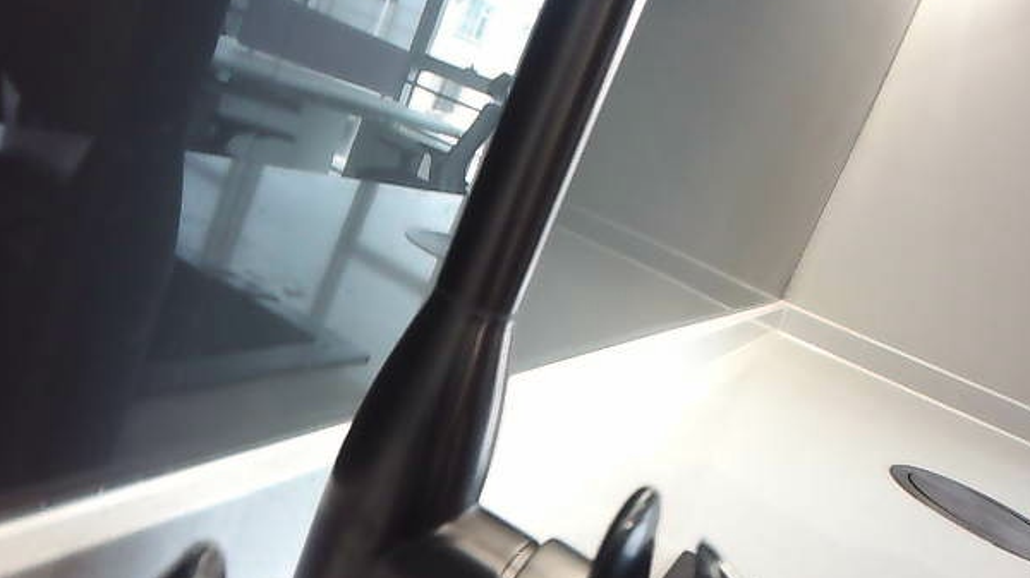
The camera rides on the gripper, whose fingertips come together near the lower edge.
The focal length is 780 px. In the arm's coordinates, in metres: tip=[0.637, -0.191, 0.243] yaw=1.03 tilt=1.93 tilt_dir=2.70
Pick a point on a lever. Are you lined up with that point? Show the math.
Lever: pixel (624, 558)
Spot straight below the gripper: below the image
Error right in the image ~ 0.026 m
Error up in the image ~ 0.027 m
Image right, in the arm's axes = (cos(yaw), sin(yaw)) = (cos(1.03), sin(1.03)) = (0.515, 0.857)
Image up, in the arm's axes = (-sin(yaw), cos(yaw)) = (-0.857, 0.515)
Move = error right * image right + error up * image up = 0.026 * (0.515, 0.857) + 0.027 * (-0.857, 0.515) = (-0.010, 0.036) m
Target = tip + move = (0.637, -0.191) + (-0.010, 0.036) = (0.627, -0.155) m
Length of the move = sqrt((-0.010)**2 + 0.036**2) = 0.037 m
Lined up (within 0.02 m)? 0.037 >= 0.02, so no
